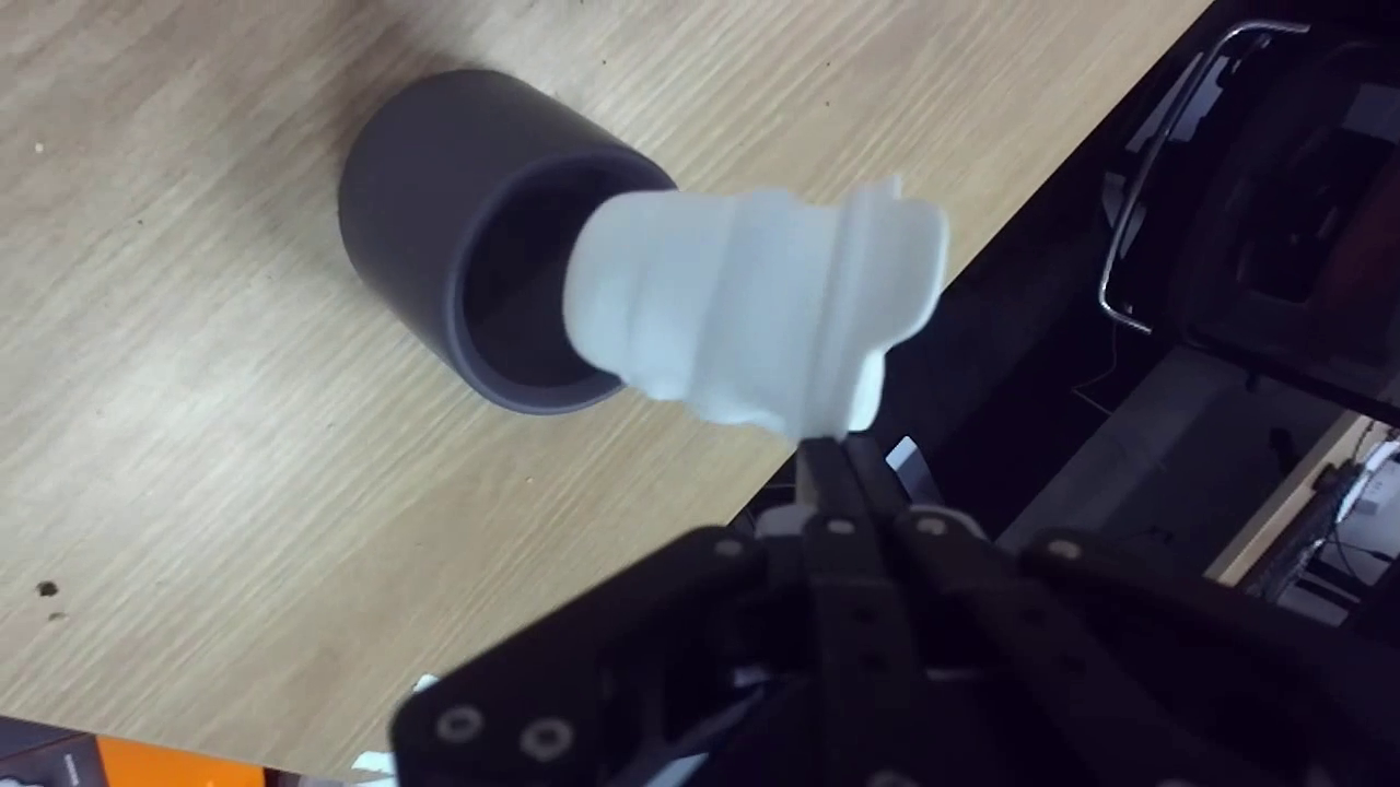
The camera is twenty-eight centimetres above the table.
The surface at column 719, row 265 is fifteen centimetres above the table.
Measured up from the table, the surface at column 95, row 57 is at zero centimetres.
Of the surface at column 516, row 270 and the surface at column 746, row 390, the surface at column 746, row 390 is higher.
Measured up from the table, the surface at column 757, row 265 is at sixteen centimetres.
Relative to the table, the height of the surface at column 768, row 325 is seventeen centimetres.
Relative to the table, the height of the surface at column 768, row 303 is seventeen centimetres.
